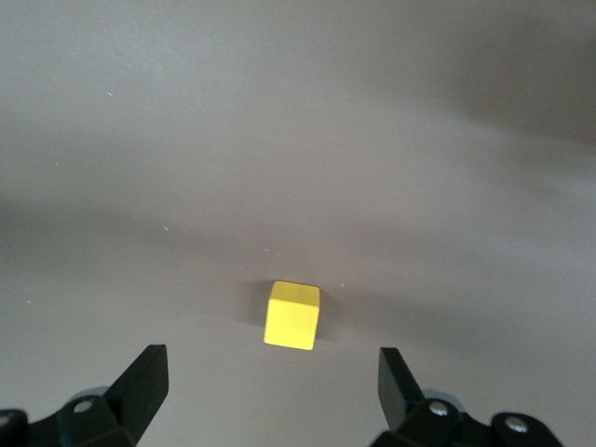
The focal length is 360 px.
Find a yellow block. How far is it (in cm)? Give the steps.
Position in the image: (294, 303)
Edge pixels: (287, 347), (297, 284)
Apparent size = √((297 − 287)² + (347 − 284)²) = 64 px
Physical size ≈ 6.4 cm
Distance from the camera = focal length × physical size / apparent size = 360 × 6.4 / 64 = 36.0 cm
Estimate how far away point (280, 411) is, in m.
0.438
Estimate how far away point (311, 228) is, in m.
0.379
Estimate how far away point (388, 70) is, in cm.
33.8
